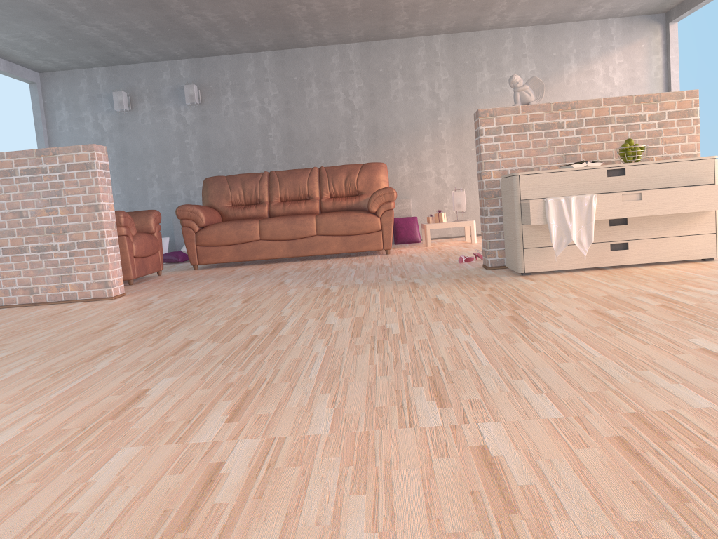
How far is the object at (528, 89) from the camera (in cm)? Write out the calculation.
Edges: (509, 84), (544, 84)
True span ~ 23.2 cm
Span in pixels = 544 - 509 = 35 px
Focal length ~ 620 px
Distance = focal length * true span / span in pixels = 620 * 23.2 / 35 = 411.0 cm
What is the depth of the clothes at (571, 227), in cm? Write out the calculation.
Edges: (584, 195), (584, 256)
True span ~ 34.3 cm
Span in pixels = 256 - 195 = 61 px
Distance = focal length * true span / span in pixels = 620 * 34.3 / 61 = 348.6 cm
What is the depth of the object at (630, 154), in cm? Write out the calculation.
Edges: (617, 153), (645, 151)
True span ~ 17.2 cm
Span in pixels = sqrt((645 - 617)**2 + (153 - 151)**2) = 28 px
Distance = focal length * true span / span in pixels = 620 * 17.2 / 28 = 380.9 cm
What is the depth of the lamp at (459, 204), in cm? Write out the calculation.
Edges: (461, 188), (464, 220)
True span ~ 34.9 cm
Span in pixels = sqrt((464 - 461)**2 + (220 - 188)**2) = 32 px
Distance = focal length * true span / span in pixels = 620 * 34.9 / 32 = 676.2 cm
